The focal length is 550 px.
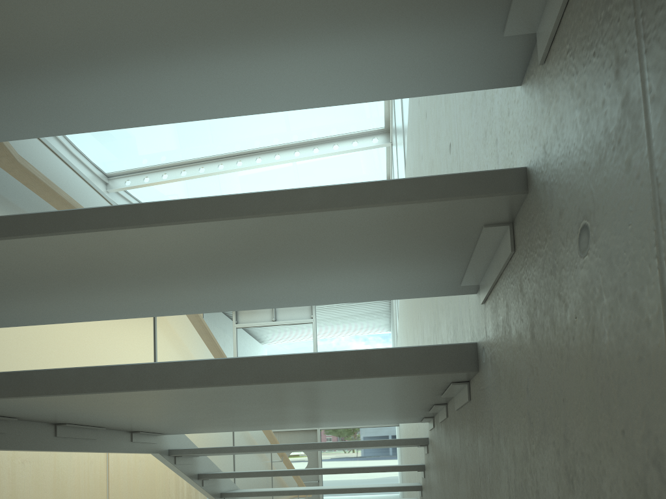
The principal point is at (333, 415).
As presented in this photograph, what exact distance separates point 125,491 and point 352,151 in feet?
21.6

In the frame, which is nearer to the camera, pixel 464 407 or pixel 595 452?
pixel 595 452

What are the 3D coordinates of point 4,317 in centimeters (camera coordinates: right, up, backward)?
(-76, 23, -128)

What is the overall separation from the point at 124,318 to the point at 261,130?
7.70 metres

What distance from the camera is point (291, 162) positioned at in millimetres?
8491

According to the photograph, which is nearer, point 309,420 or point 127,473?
point 309,420

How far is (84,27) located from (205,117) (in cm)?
20

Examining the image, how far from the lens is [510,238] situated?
2.87ft

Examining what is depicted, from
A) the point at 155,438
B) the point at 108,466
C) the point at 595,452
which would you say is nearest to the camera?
the point at 595,452

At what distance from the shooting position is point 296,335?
44.2ft

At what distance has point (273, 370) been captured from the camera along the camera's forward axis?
1326 millimetres

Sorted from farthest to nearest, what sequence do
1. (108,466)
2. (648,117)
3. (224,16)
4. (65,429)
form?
(108,466) > (65,429) > (224,16) > (648,117)

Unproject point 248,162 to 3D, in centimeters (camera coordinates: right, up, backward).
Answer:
(-130, 388, -851)

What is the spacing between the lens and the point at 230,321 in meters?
13.7

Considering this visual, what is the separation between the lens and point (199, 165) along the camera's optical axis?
860 cm

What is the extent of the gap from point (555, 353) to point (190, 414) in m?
1.55

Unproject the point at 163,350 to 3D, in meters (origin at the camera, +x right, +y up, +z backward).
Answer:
(-1.01, 0.38, -3.31)

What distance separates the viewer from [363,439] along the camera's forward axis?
1310cm

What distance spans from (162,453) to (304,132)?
6.64 metres

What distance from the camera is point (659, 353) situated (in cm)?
43

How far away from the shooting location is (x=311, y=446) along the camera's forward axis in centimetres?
316

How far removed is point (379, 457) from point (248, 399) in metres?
11.5

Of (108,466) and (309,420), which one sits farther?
(108,466)
